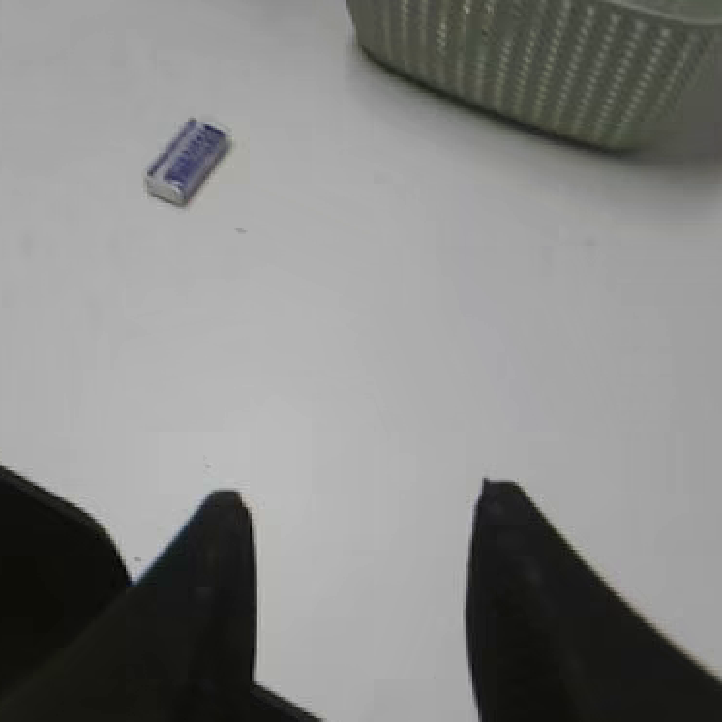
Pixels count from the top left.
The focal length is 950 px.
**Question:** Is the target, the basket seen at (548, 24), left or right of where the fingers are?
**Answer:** right

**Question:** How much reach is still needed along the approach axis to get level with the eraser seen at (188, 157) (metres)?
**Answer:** ~0.355 m

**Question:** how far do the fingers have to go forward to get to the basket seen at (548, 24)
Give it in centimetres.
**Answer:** ~34.3 cm

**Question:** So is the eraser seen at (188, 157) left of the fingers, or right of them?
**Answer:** left

